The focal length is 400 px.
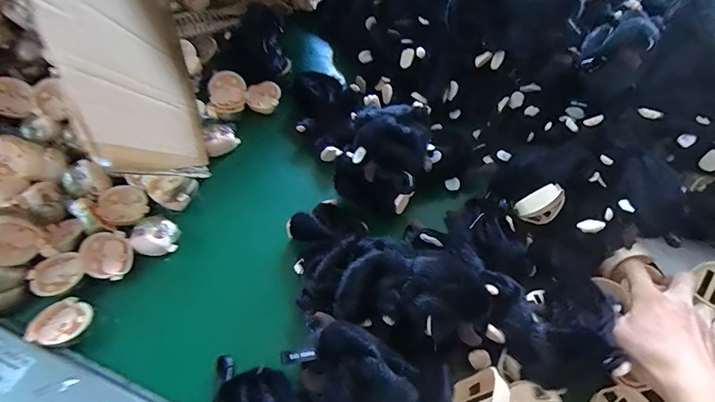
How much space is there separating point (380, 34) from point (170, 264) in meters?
0.42

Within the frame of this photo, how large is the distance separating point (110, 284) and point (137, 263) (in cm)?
3.3

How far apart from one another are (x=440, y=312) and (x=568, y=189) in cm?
23.4

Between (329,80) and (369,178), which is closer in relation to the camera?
(369,178)

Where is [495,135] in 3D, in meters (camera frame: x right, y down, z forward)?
(0.186, -0.088, 0.551)

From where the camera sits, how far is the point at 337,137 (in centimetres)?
53.3

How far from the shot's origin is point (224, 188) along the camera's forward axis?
50.5 cm

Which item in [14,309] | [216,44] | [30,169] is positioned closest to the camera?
[14,309]

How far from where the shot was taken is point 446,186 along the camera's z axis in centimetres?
52.0

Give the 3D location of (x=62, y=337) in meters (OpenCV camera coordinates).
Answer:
(-0.278, 0.129, 0.369)

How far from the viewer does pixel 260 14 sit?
1.792 ft

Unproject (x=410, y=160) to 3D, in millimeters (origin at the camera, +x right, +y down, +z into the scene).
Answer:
(57, -44, 436)

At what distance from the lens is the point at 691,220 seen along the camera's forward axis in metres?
0.49

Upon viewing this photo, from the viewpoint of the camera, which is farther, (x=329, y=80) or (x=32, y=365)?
(x=329, y=80)

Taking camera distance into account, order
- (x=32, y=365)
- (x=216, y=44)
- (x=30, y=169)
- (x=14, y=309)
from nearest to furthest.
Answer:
1. (x=32, y=365)
2. (x=14, y=309)
3. (x=30, y=169)
4. (x=216, y=44)

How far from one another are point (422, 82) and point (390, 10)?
119 millimetres

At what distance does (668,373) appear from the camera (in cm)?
32.7

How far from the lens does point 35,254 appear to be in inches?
15.81

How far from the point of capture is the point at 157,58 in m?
0.45

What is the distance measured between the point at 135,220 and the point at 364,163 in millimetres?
268

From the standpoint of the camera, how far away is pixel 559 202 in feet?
1.57

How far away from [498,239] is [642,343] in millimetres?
149

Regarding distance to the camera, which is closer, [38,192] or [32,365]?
[32,365]
